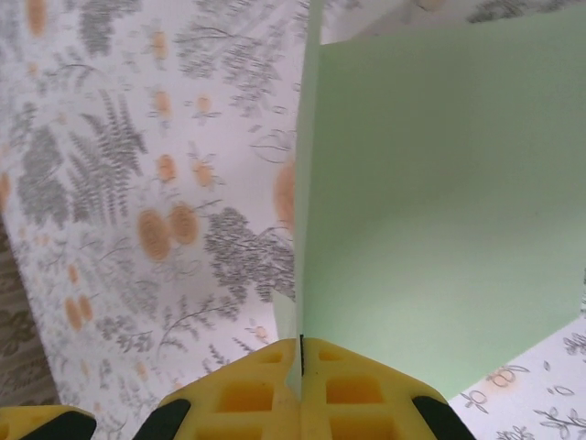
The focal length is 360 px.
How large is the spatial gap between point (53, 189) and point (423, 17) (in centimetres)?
38.4

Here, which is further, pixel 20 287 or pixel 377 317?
pixel 20 287

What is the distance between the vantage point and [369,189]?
0.153 meters

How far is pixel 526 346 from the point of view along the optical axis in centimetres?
13.3

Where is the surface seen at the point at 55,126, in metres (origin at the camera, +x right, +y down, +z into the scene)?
(-0.229, -0.088, 0.337)

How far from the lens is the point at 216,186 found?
21.8cm

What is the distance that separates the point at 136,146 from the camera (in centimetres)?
26.1

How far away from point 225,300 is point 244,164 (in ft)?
0.299

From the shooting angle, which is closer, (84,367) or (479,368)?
(479,368)

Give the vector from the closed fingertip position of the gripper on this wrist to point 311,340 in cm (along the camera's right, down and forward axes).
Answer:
(0.3, -0.6, -0.6)

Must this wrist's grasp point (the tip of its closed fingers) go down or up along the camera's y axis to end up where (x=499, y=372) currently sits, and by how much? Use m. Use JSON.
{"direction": "down", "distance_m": 0.025}

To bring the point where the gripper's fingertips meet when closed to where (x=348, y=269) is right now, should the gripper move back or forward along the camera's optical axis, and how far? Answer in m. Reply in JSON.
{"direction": "forward", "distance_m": 0.069}

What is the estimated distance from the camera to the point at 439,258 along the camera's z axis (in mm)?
142

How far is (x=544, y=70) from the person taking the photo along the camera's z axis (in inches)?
4.42

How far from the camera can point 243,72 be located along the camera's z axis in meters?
0.189

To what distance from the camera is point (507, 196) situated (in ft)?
0.410

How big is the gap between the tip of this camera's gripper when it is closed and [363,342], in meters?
0.079

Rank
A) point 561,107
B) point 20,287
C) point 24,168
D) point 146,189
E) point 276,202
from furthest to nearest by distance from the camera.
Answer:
point 20,287 → point 24,168 → point 146,189 → point 276,202 → point 561,107

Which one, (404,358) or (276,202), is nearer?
(404,358)

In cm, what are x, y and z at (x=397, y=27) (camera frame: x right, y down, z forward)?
(4.0, -7.5, 13.9)

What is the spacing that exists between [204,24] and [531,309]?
20.9 cm

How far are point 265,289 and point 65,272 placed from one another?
11.80 inches

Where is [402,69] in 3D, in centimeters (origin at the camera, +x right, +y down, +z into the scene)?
(4.1, -5.8, 13.8)

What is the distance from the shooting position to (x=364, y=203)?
6.09 inches

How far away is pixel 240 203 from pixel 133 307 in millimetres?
175

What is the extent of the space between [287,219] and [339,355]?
11.5 cm

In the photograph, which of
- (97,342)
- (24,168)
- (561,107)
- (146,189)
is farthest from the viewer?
(24,168)
